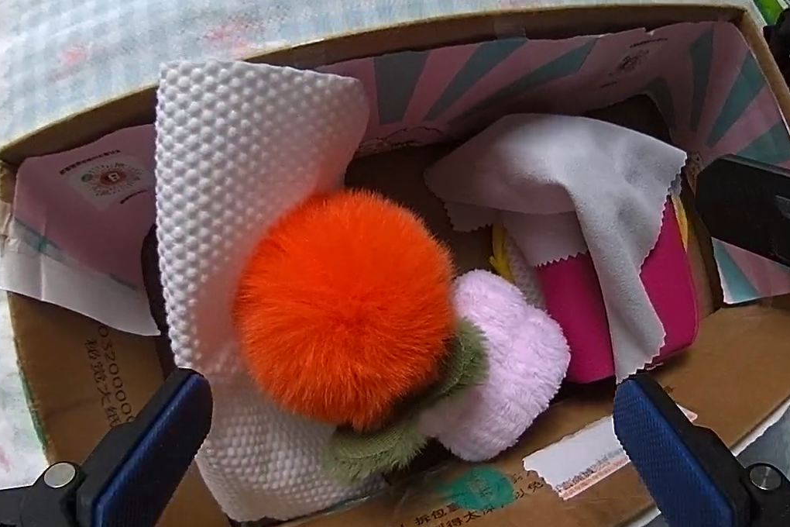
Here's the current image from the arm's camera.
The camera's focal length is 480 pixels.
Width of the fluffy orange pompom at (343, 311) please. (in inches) 2.5 in.
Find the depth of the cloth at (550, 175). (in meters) 0.161 m.
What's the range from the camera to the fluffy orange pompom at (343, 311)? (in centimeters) 13.0 cm.
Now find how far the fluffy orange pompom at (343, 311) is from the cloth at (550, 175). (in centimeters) 8.5 cm.
